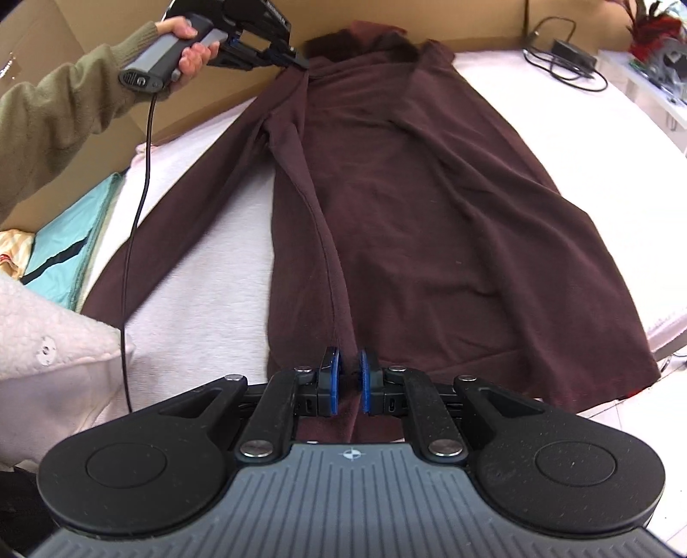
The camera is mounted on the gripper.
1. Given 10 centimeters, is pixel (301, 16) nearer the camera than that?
No.
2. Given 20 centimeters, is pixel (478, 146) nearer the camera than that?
No.
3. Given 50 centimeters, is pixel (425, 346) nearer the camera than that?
Yes.
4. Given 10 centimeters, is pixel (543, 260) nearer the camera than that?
No.
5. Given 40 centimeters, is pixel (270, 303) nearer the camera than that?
Yes.
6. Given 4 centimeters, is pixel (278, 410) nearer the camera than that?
No.
